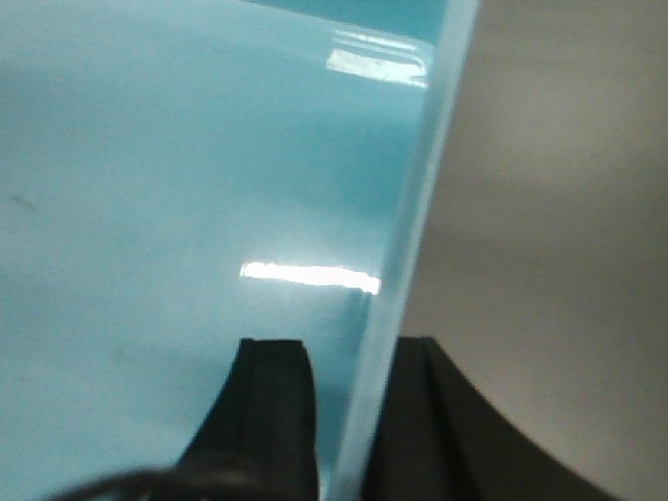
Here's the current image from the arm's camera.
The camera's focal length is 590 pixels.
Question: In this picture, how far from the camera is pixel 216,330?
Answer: 207 millimetres

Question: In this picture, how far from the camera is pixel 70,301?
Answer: 202 millimetres

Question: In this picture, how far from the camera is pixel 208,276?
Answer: 203 millimetres

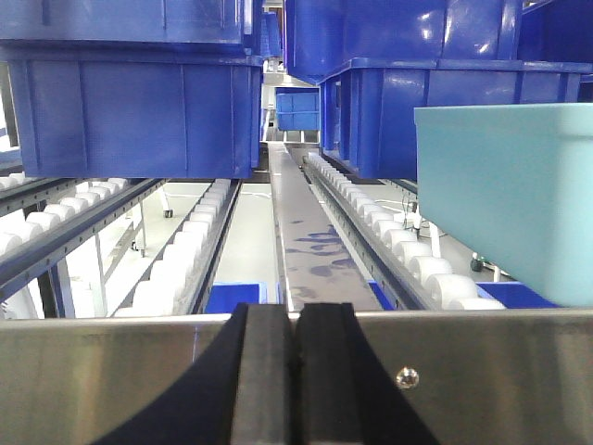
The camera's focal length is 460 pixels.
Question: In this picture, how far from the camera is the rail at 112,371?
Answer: 177 millimetres

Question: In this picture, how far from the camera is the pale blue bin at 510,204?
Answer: 293 millimetres

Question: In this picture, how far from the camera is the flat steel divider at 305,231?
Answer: 363 millimetres

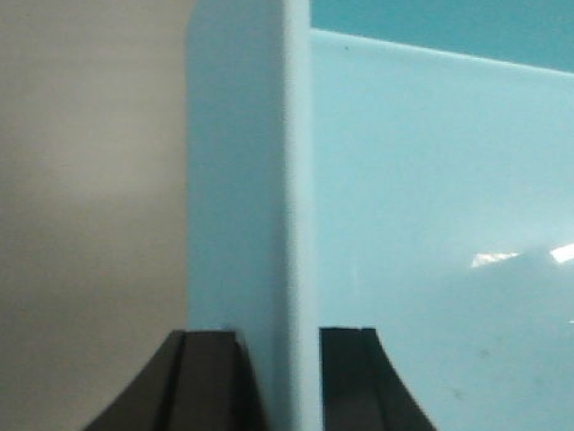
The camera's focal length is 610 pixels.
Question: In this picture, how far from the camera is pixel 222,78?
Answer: 153 millimetres

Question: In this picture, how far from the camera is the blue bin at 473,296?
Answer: 214 millimetres

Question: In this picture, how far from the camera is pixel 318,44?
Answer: 222 millimetres

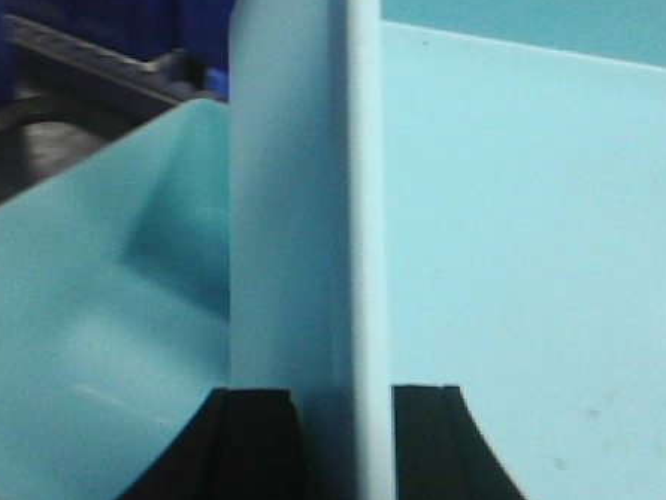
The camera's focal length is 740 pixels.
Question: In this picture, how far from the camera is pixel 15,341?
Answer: 472 millimetres

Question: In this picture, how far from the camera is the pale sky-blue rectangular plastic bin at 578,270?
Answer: 225 millimetres

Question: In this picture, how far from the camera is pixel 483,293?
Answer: 218 millimetres

